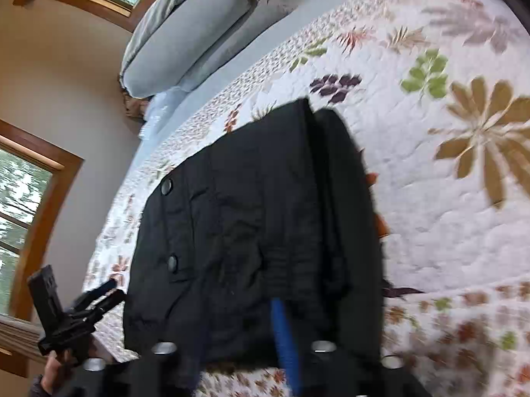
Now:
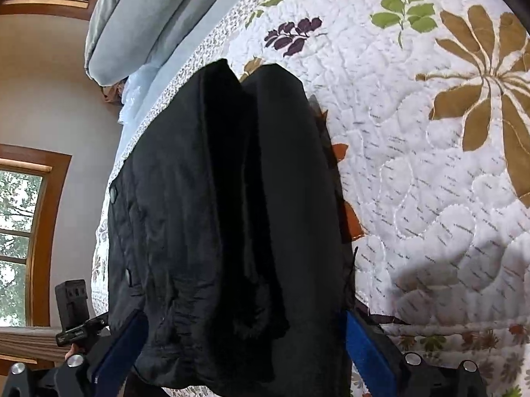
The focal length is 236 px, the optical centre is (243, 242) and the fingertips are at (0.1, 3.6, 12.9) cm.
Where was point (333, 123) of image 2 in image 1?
[368, 158]
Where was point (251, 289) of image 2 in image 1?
[331, 259]
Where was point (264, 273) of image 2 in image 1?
[339, 249]
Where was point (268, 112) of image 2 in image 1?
[331, 141]
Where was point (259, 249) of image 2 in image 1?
[335, 233]
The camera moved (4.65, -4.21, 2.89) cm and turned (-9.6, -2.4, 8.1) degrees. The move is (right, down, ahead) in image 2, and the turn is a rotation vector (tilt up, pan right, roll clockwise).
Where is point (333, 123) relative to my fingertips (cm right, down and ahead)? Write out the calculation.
Match in image 1: (368, 158)
Lens distortion: too large to triangulate
Depth by eye ≈ 12.9 cm
Right of the camera ≈ 5.8 cm
Down from the camera ≈ -7.6 cm
Offset = (right, down, depth) − fingertips = (5.8, -7.6, 12.9) − (0.1, 3.6, 12.9) = (5.7, -11.2, 0.0) cm
If I closed now, would that point be between the fingertips? no
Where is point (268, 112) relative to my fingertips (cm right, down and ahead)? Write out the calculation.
Match in image 1: (331, 141)
Lens distortion: too large to triangulate
Depth by eye ≈ 11.0 cm
Right of the camera ≈ 1.3 cm
Down from the camera ≈ -6.8 cm
Offset = (right, down, depth) − fingertips = (1.3, -6.8, 11.0) − (0.1, 3.6, 12.9) = (1.2, -10.4, -1.9) cm
If I closed now, would that point be between the fingertips? no
